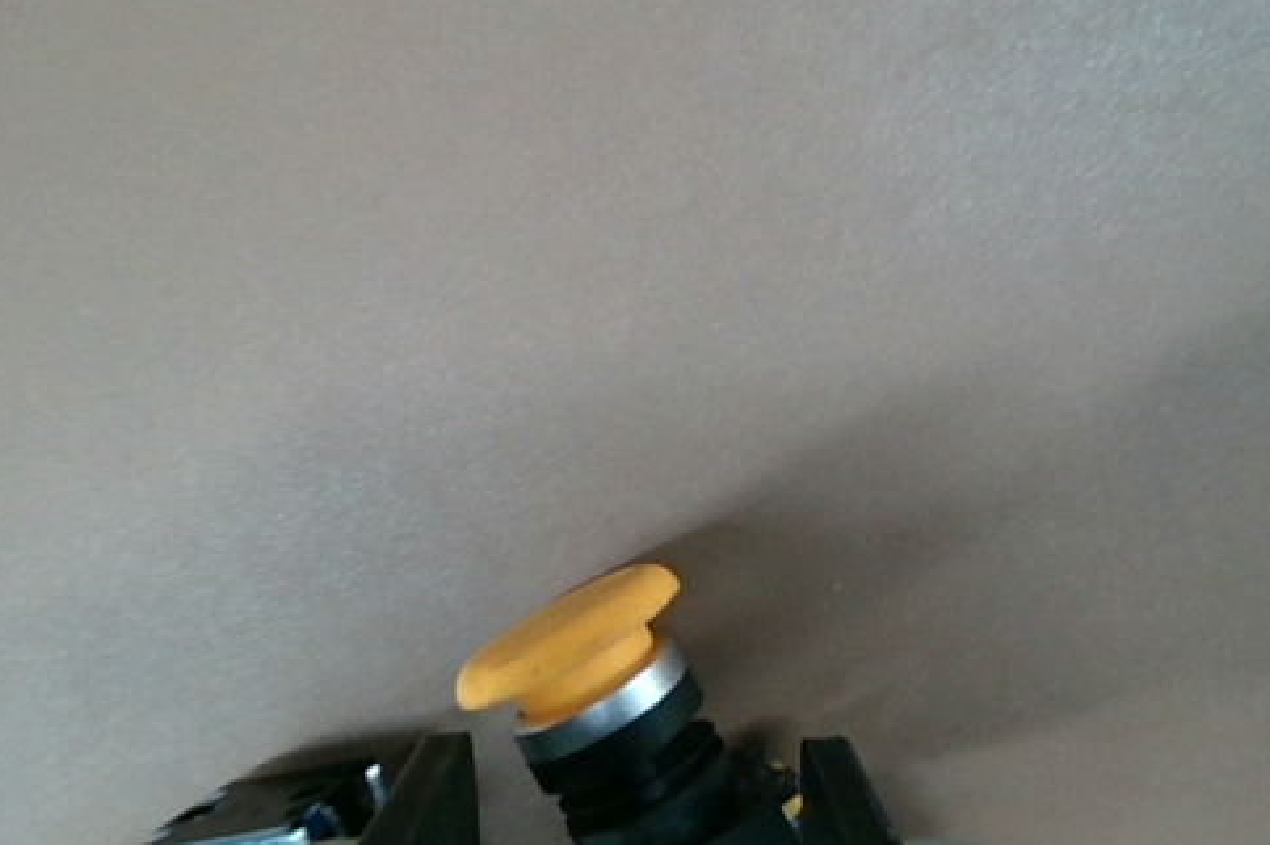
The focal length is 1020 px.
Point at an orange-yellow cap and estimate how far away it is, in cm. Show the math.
Pixel: (583, 644)
Edge pixels: (485, 707), (679, 586)
Size in pixels = sqrt((679 - 485)^2 + (707 - 586)^2) = 229 px
Real size ≈ 3.6 cm
Depth = focal length * real size / size in pixels = 1020 * 3.6 / 229 = 16.0 cm
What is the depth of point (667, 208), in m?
0.172
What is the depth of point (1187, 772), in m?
0.171
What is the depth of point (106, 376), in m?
0.190
